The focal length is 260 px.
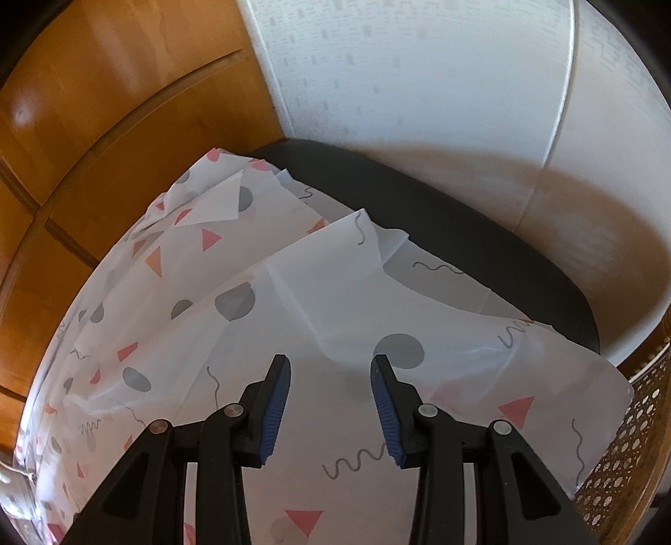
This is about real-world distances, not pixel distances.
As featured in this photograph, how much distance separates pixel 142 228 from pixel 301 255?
0.28m

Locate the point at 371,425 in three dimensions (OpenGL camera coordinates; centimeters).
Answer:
(2.9, -9.2, -16.0)

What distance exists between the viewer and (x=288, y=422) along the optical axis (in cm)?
17.0

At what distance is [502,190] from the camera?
0.694 ft

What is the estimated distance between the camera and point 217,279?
0.24 m

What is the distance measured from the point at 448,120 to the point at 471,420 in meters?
0.27

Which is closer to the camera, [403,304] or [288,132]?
[403,304]

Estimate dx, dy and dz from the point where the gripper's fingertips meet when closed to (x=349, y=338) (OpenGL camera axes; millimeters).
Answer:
(11, 7, -31)

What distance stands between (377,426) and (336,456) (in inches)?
1.42

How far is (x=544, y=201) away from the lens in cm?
17.8

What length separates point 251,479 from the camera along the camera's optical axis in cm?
15.3

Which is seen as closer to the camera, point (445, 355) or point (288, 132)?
point (445, 355)

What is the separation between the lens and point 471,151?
20.9 centimetres

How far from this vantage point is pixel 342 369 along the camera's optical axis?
0.590 feet

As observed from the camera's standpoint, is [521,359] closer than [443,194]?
Yes

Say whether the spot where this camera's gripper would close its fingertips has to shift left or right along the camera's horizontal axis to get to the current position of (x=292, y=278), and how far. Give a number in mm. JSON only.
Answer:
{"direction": "left", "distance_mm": 25}

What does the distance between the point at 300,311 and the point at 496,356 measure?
136 millimetres

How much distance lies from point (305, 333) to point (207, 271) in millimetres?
142

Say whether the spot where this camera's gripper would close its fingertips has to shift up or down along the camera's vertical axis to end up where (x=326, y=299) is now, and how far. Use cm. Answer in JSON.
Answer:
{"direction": "up", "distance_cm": 3.2}

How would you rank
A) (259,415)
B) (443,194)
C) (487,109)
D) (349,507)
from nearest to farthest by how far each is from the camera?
(259,415) < (349,507) < (487,109) < (443,194)

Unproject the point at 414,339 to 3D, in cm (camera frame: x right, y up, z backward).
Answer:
(5.1, -2.8, -14.9)

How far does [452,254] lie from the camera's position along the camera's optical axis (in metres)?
0.21

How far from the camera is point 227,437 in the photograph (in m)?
0.06

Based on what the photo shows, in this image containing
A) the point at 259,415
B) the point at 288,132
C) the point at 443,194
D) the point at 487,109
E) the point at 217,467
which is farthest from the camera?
the point at 288,132

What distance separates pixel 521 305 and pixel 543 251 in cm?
10.0

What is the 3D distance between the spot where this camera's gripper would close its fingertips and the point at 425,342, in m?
0.06

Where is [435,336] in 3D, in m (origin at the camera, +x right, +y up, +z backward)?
(0.065, -0.027, -0.149)
